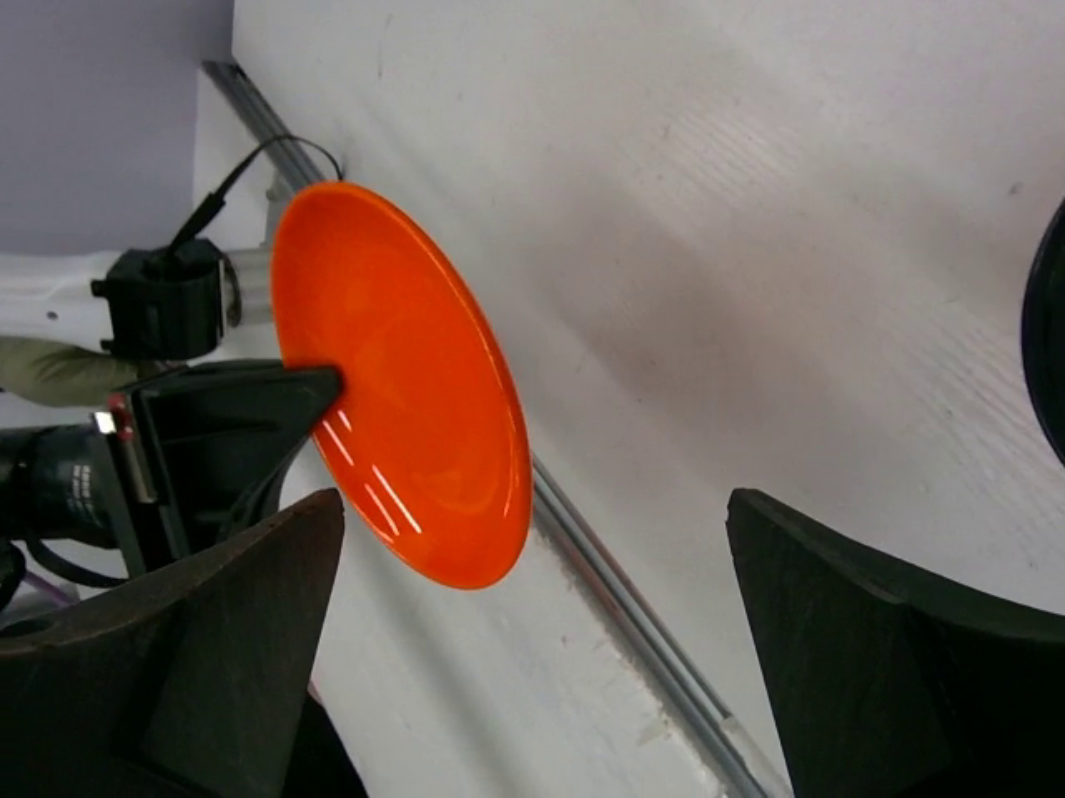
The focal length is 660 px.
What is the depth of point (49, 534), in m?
0.292
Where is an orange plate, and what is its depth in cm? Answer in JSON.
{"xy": [423, 441], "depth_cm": 24.4}
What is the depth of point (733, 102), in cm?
27.1
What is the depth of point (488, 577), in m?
0.213
